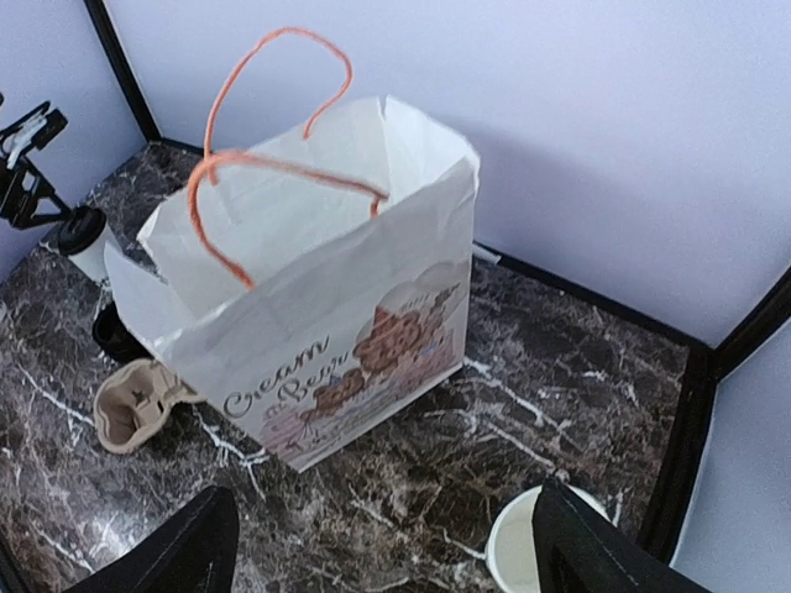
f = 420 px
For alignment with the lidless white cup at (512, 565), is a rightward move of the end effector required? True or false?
true
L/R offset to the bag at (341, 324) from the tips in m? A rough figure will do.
0.03 m to the left
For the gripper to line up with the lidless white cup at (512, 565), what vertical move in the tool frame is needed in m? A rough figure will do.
0.17 m down
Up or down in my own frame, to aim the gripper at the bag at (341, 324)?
down
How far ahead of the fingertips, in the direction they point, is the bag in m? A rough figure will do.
0.17 m
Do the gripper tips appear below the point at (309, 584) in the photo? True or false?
false
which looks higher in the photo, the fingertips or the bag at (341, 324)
the bag at (341, 324)
